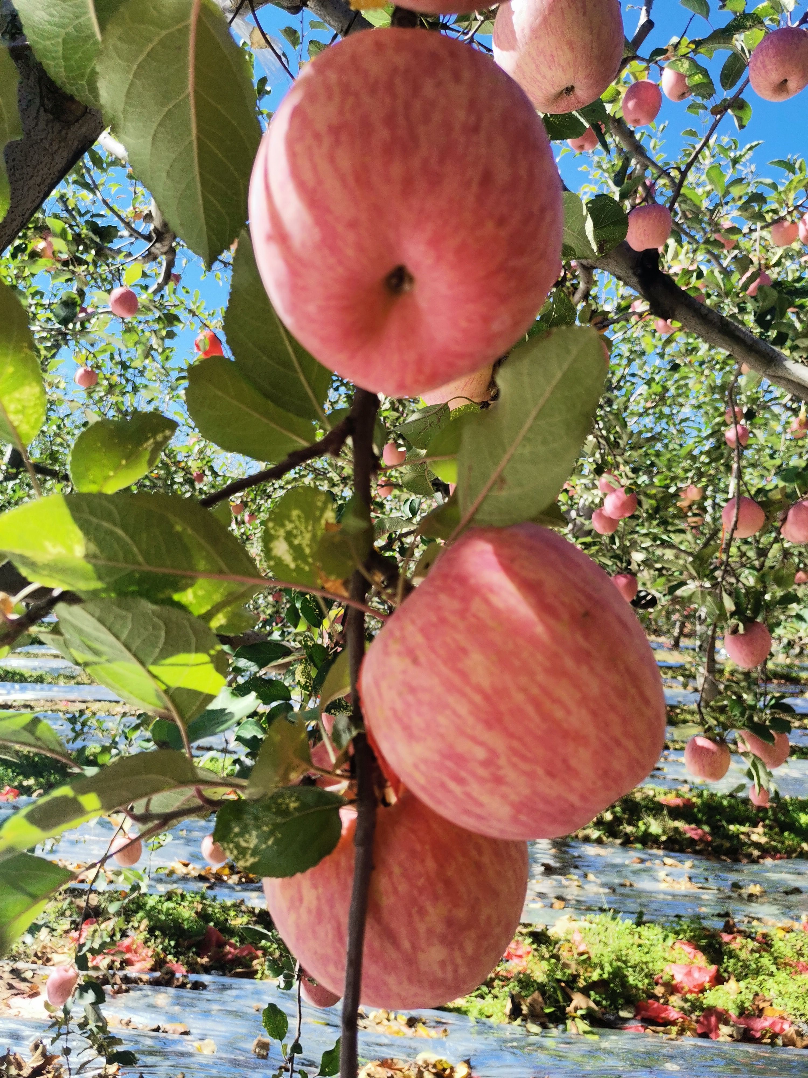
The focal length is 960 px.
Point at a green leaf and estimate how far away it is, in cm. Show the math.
Position in the image: (531, 428)
Edges: (480, 523), (585, 329)
Apparent size = √((585 - 480)² + (523 - 329)²) = 221 px
True size ≈ 5.6 cm
Distance from the camera = focal length · true size / apparent size = 960 · 5.6 / 221 = 24.3 cm
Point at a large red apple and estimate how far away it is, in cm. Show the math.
Position in the image: (402, 210)
Edges: (396, 29), (415, 395)
Apparent size = √((415 - 396)² + (395 - 29)²) = 366 px
True size ≈ 8.7 cm
Distance from the camera = focal length · true size / apparent size = 960 · 8.7 / 366 = 22.8 cm
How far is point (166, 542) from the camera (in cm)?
25.7
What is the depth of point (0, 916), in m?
0.299
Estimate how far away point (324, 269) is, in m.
0.229
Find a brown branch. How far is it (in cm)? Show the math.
Position in the image: (287, 463)
Edges: (201, 505), (352, 428)
Apparent size = √((352 - 201)² + (505 - 428)²) = 169 px
True size ≈ 4.7 cm
Distance from the camera = focal length · true size / apparent size = 960 · 4.7 / 169 = 26.7 cm
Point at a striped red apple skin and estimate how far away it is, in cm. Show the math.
Position in the image: (515, 688)
Edges: (463, 537), (565, 832)
Apparent size = √((565 - 463)² + (832 - 537)²) = 312 px
True size ≈ 7.8 cm
Distance from the camera = focal length · true size / apparent size = 960 · 7.8 / 312 = 24.0 cm
